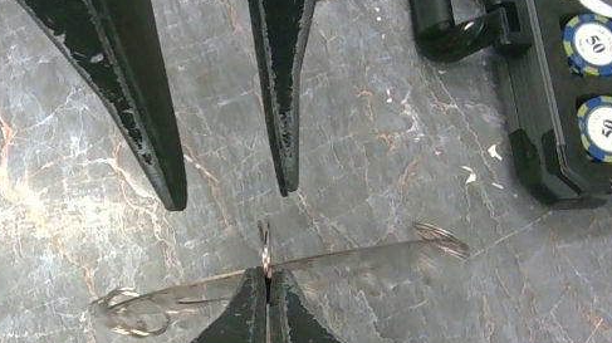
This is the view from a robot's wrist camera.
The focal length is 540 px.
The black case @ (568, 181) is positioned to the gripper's right.
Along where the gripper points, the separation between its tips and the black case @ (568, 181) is 11.8 cm.
